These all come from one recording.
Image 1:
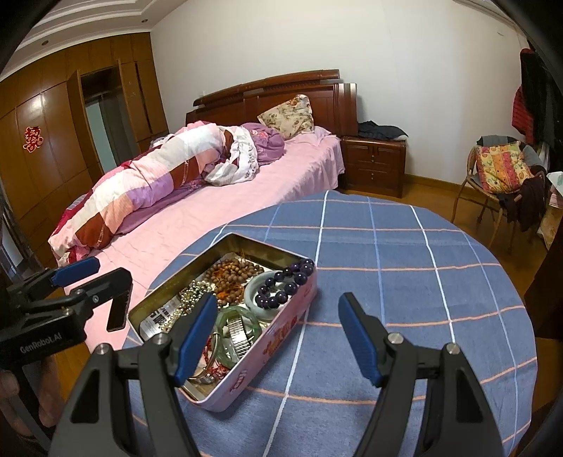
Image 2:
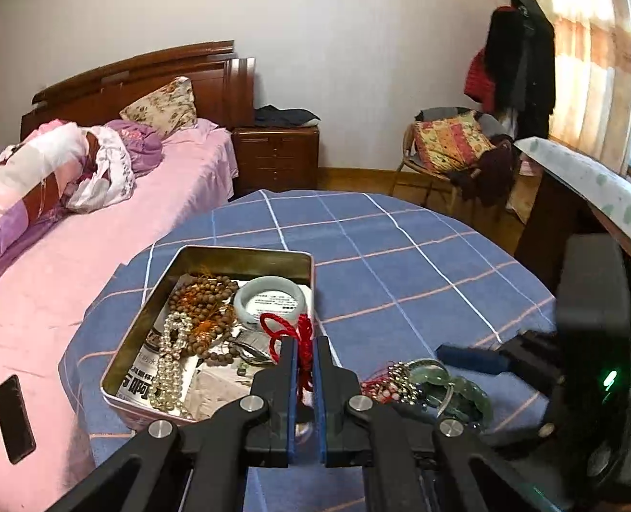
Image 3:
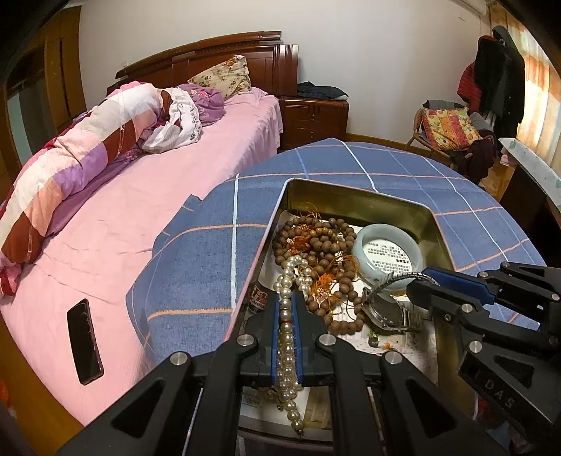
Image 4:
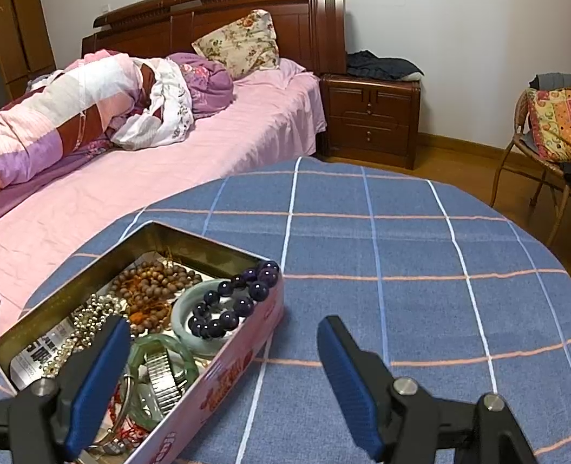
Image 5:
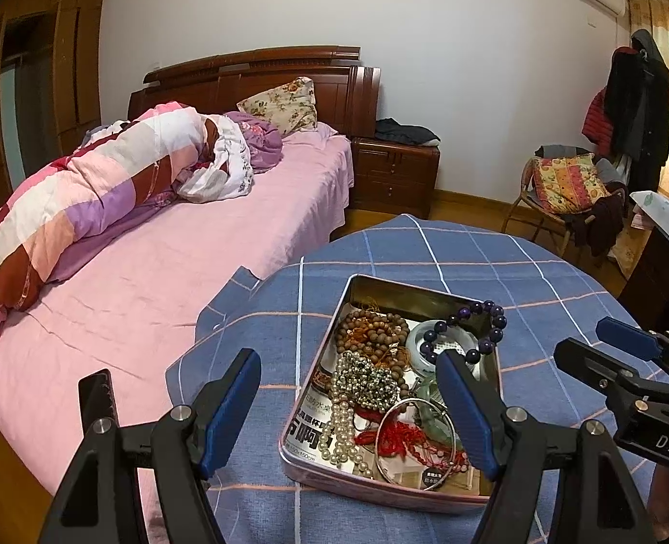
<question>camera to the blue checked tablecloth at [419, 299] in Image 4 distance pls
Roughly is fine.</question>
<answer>271 millimetres</answer>
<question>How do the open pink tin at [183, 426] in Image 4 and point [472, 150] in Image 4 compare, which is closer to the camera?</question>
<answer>the open pink tin at [183, 426] in Image 4</answer>
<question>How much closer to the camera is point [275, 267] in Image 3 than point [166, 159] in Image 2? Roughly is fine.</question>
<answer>1039 millimetres</answer>
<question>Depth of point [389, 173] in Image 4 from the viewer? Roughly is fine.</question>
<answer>431 millimetres</answer>
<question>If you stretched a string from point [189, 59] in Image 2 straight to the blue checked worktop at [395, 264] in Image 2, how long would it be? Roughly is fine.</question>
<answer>1945 millimetres</answer>
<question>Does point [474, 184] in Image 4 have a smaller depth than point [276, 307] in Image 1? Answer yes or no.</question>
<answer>no</answer>
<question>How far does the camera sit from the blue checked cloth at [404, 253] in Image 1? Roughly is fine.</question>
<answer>281 millimetres</answer>
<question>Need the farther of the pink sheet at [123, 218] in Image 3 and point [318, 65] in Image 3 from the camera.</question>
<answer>point [318, 65] in Image 3</answer>
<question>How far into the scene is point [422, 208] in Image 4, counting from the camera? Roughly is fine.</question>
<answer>369 millimetres</answer>
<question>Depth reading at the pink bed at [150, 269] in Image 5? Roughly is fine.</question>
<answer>590 millimetres</answer>
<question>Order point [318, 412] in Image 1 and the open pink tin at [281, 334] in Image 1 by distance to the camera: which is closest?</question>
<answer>point [318, 412] in Image 1</answer>
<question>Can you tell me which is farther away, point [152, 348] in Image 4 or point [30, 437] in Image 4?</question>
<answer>point [152, 348] in Image 4</answer>
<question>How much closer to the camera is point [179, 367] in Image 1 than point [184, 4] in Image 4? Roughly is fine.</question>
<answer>1655 millimetres</answer>
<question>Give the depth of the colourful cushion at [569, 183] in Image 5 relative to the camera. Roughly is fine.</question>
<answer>1117 millimetres</answer>
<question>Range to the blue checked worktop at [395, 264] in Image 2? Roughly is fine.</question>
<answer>378 millimetres</answer>
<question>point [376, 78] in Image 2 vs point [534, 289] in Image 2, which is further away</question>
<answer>point [376, 78] in Image 2</answer>
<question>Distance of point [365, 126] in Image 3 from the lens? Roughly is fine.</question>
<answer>1776 millimetres</answer>
